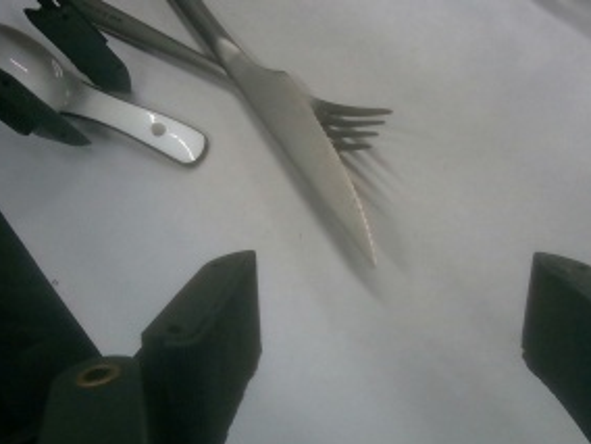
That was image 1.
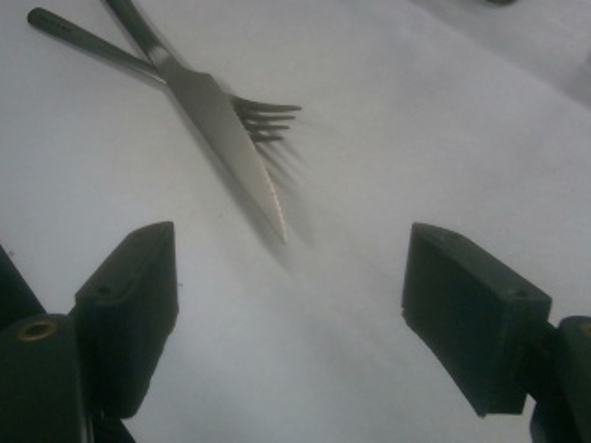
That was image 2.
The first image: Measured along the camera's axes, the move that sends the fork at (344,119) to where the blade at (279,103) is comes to 27 mm left, 5 mm up and 8 mm back.
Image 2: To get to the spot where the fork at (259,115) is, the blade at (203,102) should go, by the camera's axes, 27 mm right, 5 mm down and 7 mm forward.
